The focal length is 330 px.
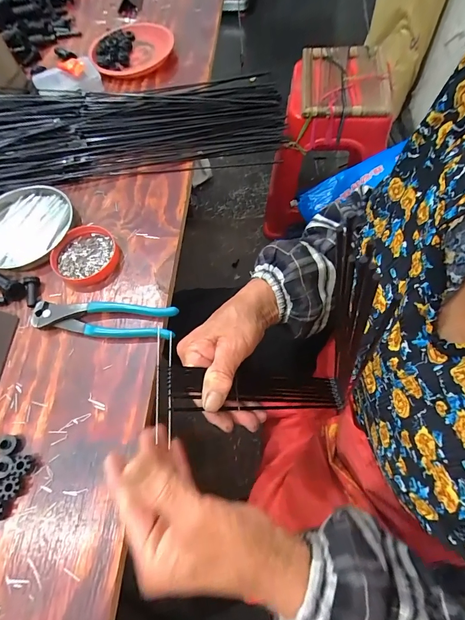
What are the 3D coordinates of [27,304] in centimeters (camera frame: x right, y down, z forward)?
(-24.7, -0.7, 40.0)

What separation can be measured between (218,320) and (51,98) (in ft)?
1.66

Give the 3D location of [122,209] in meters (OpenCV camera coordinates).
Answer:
(-0.152, -0.139, 0.461)

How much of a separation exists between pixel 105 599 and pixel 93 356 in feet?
0.71

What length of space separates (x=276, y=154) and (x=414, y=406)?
98.2 cm

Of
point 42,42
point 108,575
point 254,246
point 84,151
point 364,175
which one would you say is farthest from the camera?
point 254,246

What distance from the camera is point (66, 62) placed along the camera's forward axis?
1.845ft

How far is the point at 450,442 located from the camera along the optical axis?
0.20 m

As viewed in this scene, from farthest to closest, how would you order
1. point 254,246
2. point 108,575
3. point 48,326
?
point 254,246, point 48,326, point 108,575

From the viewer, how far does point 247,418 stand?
0.31 metres

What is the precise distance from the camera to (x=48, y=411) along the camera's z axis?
1.138 feet

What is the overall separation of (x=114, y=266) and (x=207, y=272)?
887 millimetres

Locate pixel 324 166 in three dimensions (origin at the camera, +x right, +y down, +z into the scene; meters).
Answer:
(0.422, -0.656, 1.517)

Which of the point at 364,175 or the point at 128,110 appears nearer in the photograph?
the point at 128,110

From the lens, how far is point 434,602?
0.24m

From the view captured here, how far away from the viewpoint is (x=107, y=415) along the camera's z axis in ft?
1.12

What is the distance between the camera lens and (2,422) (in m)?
0.34

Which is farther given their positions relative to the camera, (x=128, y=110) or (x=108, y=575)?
(x=128, y=110)

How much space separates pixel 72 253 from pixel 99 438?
236 millimetres

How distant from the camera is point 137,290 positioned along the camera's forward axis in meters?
0.40

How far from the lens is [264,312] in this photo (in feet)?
1.12

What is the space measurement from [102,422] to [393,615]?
278 millimetres
